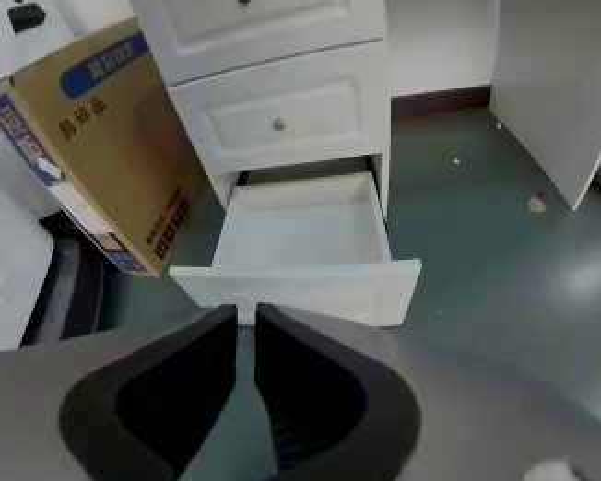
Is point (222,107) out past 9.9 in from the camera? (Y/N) Y.
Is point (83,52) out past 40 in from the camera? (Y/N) N.
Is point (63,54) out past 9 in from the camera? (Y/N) Y.
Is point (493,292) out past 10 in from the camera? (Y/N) Y.
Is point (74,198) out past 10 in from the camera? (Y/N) Y.
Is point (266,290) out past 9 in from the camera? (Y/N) Y.
